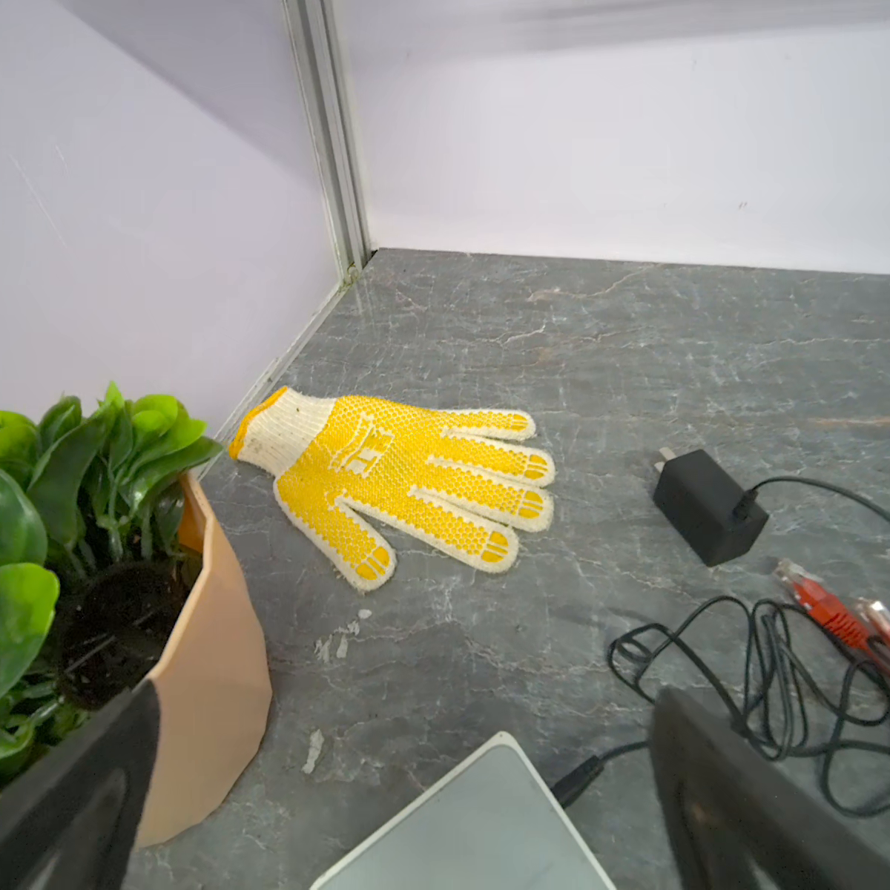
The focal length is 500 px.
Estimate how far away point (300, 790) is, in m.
0.23
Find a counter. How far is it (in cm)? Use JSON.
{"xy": [672, 347], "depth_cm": 40.4}
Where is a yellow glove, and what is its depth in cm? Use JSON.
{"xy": [403, 486], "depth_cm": 34.0}
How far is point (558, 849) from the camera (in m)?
0.20
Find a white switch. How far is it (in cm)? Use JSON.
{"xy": [472, 833], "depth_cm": 21.3}
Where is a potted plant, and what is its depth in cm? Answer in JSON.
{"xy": [39, 601], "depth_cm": 14.0}
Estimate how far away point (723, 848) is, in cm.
7.6
